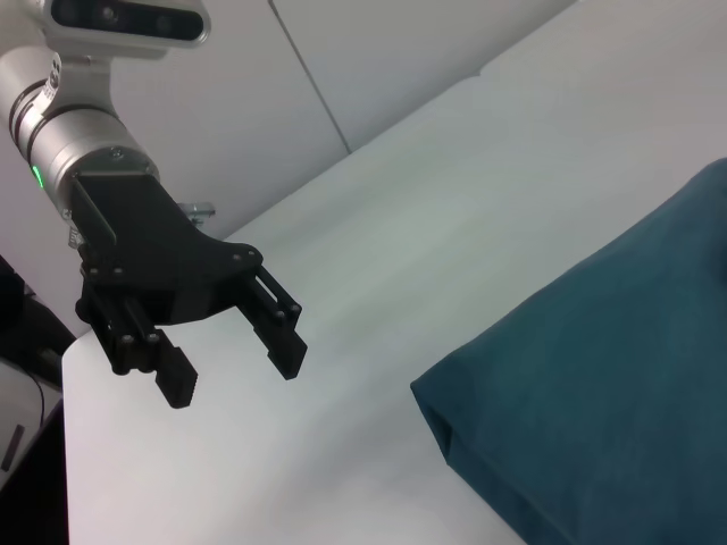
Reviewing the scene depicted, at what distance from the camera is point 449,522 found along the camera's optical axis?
0.349m

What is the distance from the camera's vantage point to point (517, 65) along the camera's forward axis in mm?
803

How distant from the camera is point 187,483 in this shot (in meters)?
0.476

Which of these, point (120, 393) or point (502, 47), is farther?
point (502, 47)

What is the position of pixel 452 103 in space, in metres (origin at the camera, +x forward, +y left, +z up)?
(0.805, -0.096, 0.200)

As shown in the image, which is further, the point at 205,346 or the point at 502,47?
the point at 502,47

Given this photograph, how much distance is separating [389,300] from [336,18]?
0.409 m

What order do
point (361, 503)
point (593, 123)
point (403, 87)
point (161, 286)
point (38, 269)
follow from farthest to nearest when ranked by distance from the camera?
point (403, 87), point (38, 269), point (593, 123), point (361, 503), point (161, 286)

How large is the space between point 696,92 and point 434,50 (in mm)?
367

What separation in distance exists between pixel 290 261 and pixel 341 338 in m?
0.172

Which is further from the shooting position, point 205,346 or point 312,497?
point 205,346

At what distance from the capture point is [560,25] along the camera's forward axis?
839mm

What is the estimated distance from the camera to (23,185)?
70.2 centimetres

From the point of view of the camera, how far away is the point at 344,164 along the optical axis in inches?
32.16

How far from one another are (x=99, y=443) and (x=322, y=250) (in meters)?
0.257

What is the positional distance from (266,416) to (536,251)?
22.8 centimetres

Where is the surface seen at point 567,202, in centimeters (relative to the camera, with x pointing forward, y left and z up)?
(52.9, -15.1, 5.6)

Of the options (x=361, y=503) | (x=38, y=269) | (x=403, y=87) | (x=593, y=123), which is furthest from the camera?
(x=403, y=87)

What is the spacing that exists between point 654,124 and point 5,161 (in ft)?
1.981

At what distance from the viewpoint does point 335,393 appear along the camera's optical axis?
47.6 centimetres

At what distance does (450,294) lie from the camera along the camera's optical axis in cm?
50.6

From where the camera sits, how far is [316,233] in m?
0.702

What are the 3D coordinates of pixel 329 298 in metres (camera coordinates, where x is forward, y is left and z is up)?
(0.585, 0.035, -0.020)
